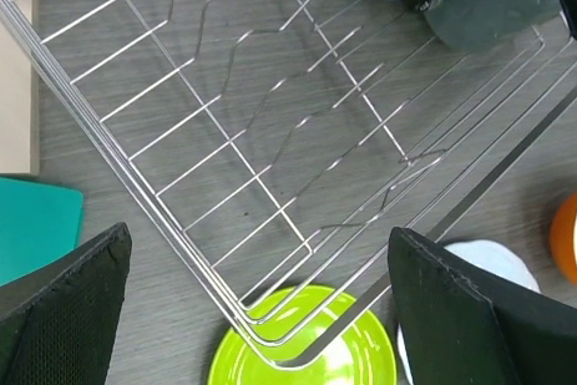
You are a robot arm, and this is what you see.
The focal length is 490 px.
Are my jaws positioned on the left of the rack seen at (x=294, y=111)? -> yep
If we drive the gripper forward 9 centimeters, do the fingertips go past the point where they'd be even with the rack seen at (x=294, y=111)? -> nope
